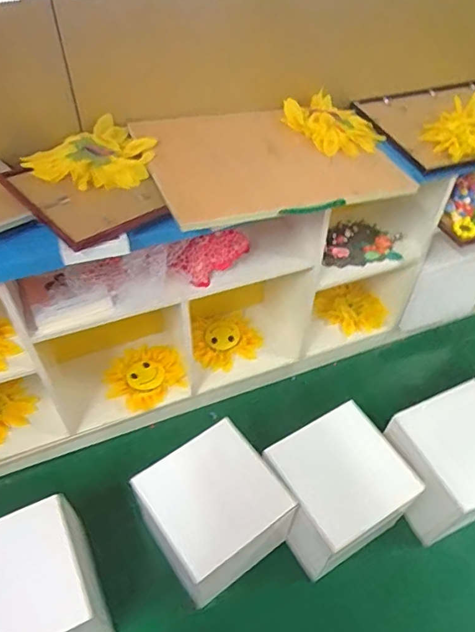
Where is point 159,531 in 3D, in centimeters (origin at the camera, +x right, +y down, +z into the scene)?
(-19.6, 54.0, 122.3)

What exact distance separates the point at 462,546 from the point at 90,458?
3.952ft

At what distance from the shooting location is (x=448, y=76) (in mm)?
1642

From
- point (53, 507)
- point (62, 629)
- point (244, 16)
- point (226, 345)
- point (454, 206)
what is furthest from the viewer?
point (226, 345)

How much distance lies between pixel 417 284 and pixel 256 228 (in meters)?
0.700

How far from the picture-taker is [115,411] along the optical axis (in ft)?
5.246

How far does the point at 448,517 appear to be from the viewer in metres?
1.392

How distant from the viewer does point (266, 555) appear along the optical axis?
4.593 ft

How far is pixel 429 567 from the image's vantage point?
1.422 m

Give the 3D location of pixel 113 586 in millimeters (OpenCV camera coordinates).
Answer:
(-386, 840, 1516)

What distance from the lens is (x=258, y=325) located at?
1.783 m

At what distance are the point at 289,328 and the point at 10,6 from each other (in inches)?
45.10

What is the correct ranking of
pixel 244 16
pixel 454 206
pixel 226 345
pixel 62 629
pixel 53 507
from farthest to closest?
pixel 226 345 → pixel 454 206 → pixel 244 16 → pixel 53 507 → pixel 62 629

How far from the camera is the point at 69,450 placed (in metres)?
1.603

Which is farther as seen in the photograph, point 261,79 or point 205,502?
point 261,79

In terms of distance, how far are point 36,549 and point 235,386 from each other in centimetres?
79.2

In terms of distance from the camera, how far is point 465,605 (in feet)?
4.578

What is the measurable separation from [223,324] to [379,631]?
3.550 ft

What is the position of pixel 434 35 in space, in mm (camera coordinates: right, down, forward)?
(601, -857, 1548)

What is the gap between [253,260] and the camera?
135.5 cm

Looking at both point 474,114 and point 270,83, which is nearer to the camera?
point 474,114

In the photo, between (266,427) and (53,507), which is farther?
(266,427)

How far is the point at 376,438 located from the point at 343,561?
0.423 meters
